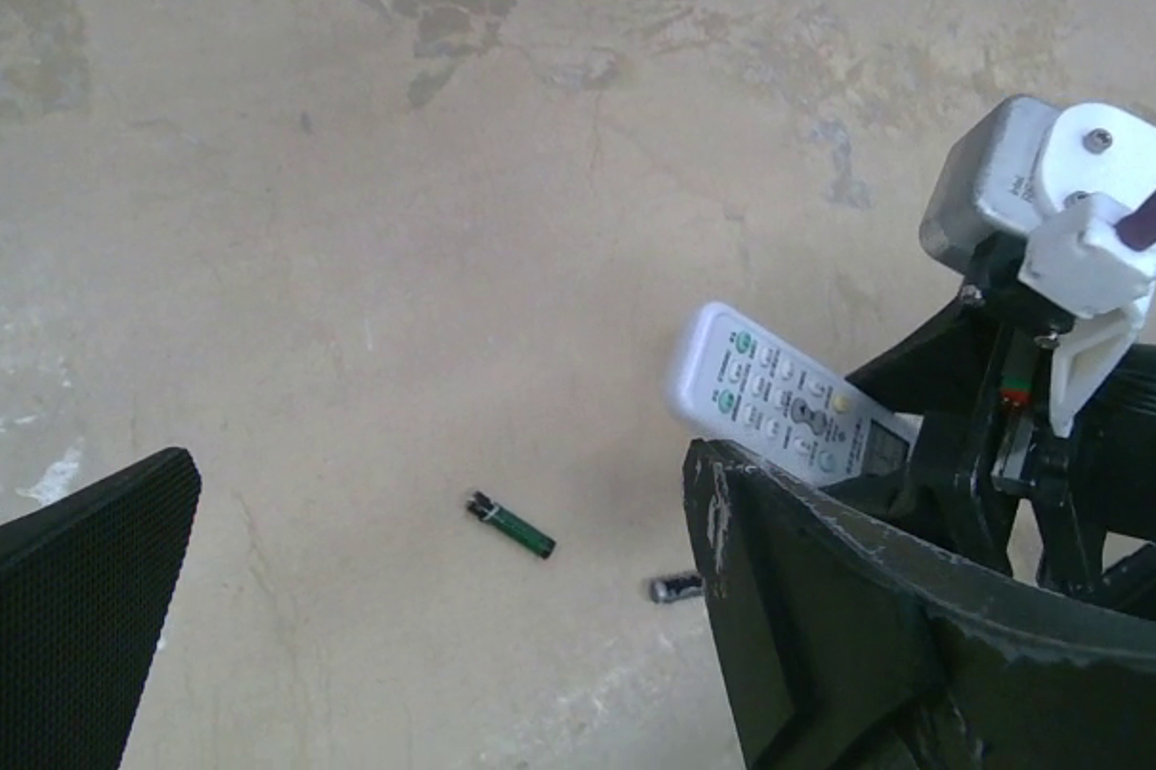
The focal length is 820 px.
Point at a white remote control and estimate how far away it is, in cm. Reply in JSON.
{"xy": [753, 392], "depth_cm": 31.0}
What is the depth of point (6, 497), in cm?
32.4
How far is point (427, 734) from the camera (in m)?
0.34
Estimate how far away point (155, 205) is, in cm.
36.7
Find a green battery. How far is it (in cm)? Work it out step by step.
Pixel: (495, 516)
Edges: (470, 499), (550, 551)
Size in pixels = √((550 − 470)² + (551 − 499)²) = 95 px
Actual size ≈ 4.3 cm
Distance from the camera = focal length × actual size / size in pixels = 820 × 4.3 / 95 = 37.1 cm
